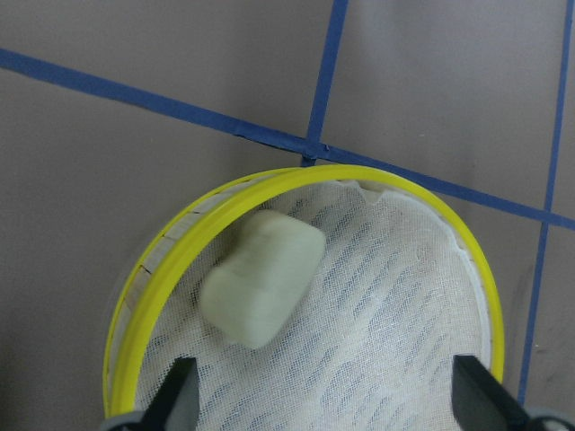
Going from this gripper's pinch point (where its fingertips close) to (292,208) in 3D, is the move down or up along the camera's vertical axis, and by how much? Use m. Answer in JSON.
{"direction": "up", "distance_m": 0.062}

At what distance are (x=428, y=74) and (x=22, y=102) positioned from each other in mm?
258

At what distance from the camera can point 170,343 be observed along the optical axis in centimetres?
19.4

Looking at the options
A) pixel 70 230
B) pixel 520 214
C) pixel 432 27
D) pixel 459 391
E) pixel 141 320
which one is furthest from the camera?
pixel 520 214

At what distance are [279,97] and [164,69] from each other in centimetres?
6.9

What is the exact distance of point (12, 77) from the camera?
7.70 inches

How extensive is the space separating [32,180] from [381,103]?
0.22m

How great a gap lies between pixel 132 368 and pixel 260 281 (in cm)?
6.8

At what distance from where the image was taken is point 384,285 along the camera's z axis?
254mm

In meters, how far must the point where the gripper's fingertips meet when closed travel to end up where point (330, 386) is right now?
0.09

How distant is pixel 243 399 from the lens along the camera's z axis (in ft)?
0.72

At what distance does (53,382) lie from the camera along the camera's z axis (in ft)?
0.67

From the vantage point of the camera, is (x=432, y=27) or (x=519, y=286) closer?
(x=432, y=27)

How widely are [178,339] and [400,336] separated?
0.454 ft

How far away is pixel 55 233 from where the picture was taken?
0.20 m

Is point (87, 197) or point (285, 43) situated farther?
point (285, 43)

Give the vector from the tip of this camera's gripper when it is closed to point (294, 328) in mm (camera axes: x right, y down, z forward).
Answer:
(-10, 5, 73)

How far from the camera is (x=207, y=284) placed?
20.2cm

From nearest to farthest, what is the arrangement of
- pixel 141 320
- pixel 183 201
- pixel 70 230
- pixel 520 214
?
pixel 141 320, pixel 70 230, pixel 183 201, pixel 520 214

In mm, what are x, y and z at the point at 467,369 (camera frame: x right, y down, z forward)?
(57, 50, 134)

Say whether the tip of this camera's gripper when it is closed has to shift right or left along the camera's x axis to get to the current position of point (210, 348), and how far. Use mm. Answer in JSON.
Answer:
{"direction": "left", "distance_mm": 52}

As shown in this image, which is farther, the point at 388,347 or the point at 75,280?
the point at 388,347

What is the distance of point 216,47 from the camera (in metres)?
0.24

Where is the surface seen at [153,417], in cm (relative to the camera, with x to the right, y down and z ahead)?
(-3.7, 5.4, 11.1)

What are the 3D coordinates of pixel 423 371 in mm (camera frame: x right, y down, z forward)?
(84, 100, 265)

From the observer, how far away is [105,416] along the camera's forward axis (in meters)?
0.20

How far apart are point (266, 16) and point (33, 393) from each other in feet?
0.79
